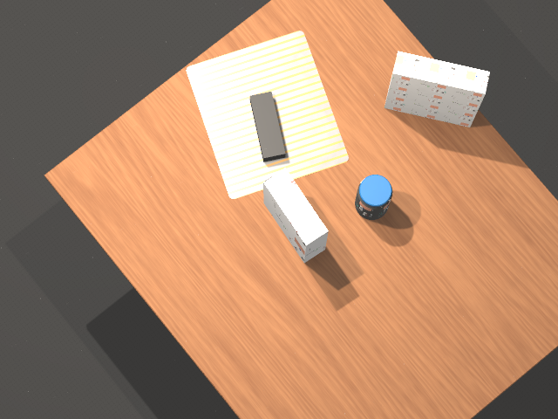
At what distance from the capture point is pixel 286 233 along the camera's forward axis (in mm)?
3696

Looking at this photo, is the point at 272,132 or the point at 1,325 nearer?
the point at 272,132

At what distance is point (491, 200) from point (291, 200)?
1.723ft

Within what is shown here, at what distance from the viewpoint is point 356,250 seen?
146.70 inches

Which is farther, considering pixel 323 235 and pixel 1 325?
pixel 1 325

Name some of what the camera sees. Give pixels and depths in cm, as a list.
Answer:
- block (267, 127): 375.0 cm

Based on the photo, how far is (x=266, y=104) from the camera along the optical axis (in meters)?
3.762

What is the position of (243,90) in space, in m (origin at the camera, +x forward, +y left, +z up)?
(3.808, 0.085, 0.286)

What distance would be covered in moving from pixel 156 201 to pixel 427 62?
727mm

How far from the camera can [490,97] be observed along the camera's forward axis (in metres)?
4.544

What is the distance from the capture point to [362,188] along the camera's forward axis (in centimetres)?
360.7

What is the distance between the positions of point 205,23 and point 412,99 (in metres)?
1.084

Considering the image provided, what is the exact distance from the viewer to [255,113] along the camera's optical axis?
3757 millimetres

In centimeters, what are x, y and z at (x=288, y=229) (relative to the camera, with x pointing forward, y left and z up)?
(362.2, -2.1, -4.5)

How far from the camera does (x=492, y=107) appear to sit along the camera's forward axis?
178.65 inches

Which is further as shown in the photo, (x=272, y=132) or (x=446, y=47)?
(x=446, y=47)

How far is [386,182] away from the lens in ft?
11.845

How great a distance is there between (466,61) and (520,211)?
926 millimetres
